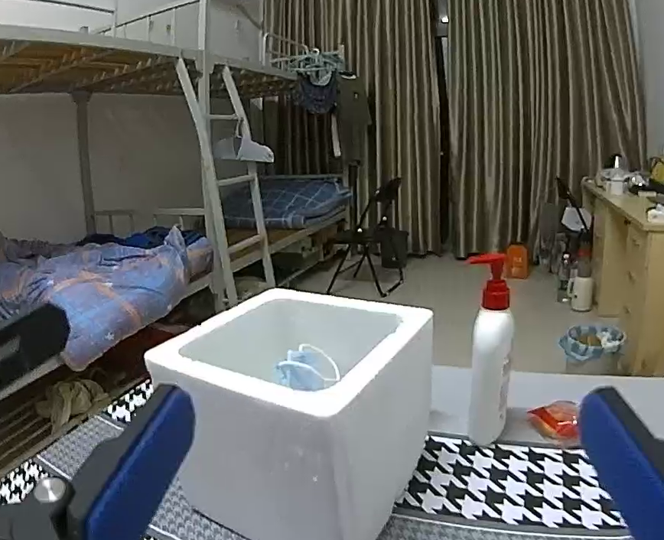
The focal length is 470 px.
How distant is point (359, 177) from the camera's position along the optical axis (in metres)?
3.997

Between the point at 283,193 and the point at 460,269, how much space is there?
1.503 metres

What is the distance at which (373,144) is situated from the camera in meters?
3.878

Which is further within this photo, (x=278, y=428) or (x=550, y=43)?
(x=550, y=43)

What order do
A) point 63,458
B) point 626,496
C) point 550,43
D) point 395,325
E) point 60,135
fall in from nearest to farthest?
point 626,496, point 395,325, point 63,458, point 60,135, point 550,43

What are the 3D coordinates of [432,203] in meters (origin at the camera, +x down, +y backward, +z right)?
(-0.557, -3.823, 0.833)

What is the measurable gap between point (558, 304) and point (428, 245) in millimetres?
1438

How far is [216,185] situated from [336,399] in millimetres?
1808

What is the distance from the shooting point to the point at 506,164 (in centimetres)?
351.1

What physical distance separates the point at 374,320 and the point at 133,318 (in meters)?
1.272

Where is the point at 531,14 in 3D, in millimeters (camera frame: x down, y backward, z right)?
(-2048, -3103, 1546)

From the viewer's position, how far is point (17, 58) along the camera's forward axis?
1345 millimetres

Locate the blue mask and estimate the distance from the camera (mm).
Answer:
(307, 365), 388 mm

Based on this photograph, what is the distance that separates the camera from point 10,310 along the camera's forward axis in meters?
1.487

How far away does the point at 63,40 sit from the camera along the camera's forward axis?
1250 millimetres

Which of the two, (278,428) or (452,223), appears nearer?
(278,428)

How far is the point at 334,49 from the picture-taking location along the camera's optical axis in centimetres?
378.9

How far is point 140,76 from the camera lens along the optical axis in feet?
7.205
